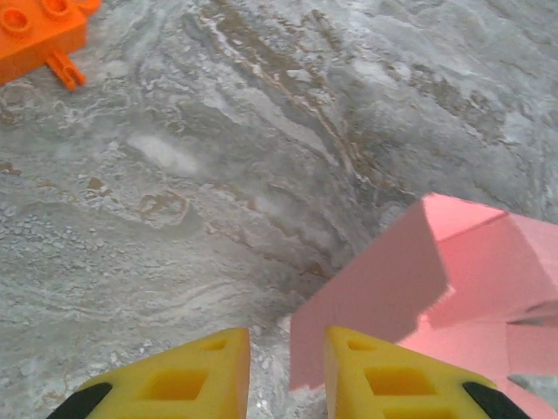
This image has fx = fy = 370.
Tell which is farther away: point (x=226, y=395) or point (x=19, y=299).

I'd go with point (x=19, y=299).

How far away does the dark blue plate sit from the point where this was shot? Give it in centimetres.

I don't see any dark blue plate in this image.

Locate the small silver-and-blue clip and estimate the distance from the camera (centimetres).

I can't answer that: there isn't a small silver-and-blue clip in the photo.

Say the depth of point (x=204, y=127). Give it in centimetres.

About 18.4 centimeters.

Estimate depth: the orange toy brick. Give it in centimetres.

It's about 13.2 centimeters away.

